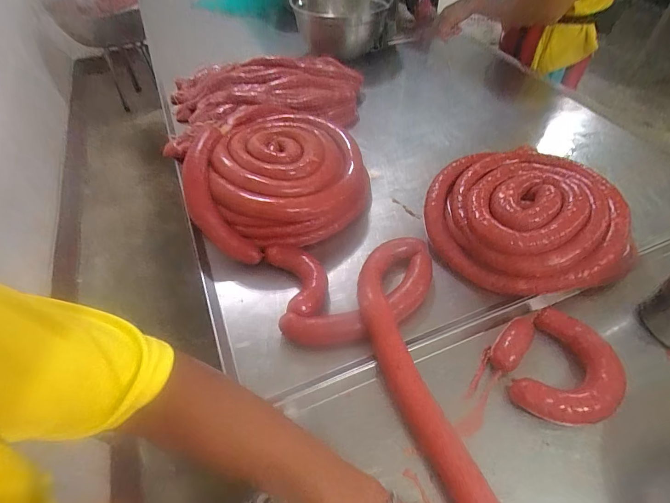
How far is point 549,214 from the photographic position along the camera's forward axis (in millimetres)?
547

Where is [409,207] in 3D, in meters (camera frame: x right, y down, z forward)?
(0.147, -0.087, 0.714)

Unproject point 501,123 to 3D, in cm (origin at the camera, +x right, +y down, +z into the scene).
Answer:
(40.7, -31.3, 88.2)

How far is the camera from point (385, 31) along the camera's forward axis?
1.090 m

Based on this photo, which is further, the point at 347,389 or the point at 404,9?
the point at 404,9

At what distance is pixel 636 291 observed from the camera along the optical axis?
1.972 feet

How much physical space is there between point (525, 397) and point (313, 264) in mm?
346

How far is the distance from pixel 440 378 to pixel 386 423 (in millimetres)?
98

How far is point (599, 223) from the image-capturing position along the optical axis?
0.545m

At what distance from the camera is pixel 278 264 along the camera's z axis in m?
0.615

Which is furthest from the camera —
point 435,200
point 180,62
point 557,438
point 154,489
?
point 154,489

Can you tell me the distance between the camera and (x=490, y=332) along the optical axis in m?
0.531

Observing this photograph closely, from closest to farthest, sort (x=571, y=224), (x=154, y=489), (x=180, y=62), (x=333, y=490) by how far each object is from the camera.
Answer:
1. (x=333, y=490)
2. (x=571, y=224)
3. (x=180, y=62)
4. (x=154, y=489)

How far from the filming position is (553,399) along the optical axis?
445mm

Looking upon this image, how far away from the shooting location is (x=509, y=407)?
1.541 ft

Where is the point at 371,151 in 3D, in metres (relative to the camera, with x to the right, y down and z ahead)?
(0.086, -0.237, 0.850)

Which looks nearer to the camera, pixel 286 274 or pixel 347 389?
pixel 347 389

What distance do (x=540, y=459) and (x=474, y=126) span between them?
2.413ft

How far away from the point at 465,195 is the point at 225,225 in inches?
16.33

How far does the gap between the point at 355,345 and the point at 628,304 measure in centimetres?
46.6

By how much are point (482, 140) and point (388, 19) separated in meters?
0.449

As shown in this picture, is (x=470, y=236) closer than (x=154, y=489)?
Yes

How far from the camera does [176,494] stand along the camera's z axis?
103.7 cm
